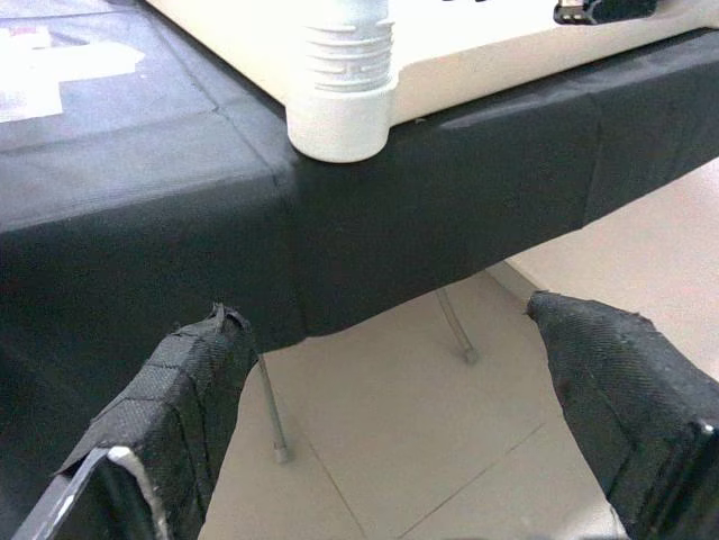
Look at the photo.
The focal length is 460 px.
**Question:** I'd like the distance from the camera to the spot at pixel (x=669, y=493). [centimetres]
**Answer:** 6.4

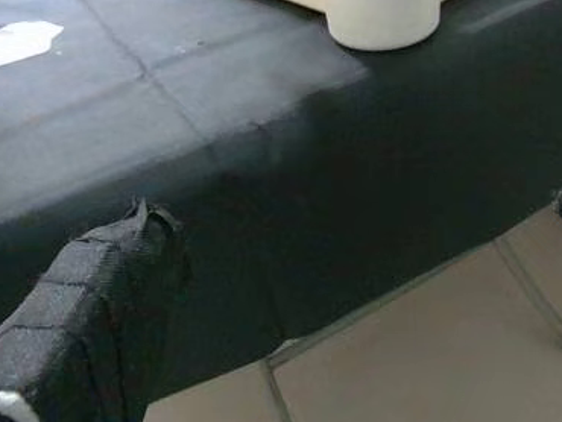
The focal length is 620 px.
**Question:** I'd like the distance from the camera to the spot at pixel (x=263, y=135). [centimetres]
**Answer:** 24.7

